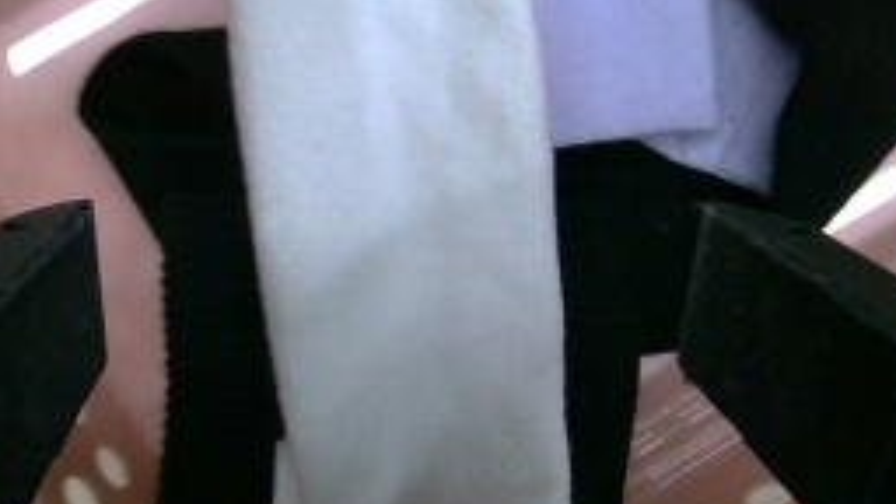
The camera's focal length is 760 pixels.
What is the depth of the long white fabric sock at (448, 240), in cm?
12.8
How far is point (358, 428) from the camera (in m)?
0.125
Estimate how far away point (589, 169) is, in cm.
15.6
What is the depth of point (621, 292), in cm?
15.8
